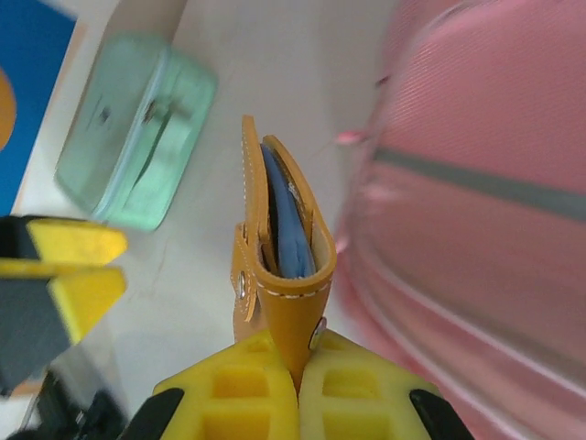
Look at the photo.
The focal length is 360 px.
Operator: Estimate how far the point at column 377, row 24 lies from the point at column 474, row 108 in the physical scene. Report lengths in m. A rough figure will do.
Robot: About 0.24 m.
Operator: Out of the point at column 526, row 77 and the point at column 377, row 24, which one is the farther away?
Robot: The point at column 377, row 24.
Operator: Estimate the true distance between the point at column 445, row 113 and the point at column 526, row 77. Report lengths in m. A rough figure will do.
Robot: About 0.03 m.
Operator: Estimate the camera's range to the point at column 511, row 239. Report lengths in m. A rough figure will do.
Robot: About 0.14 m.
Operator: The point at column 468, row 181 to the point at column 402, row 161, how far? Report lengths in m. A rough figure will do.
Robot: About 0.04 m.
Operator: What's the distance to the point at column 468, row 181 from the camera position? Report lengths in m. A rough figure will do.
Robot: About 0.16 m.
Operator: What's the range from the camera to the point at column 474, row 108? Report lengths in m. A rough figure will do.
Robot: About 0.16 m.
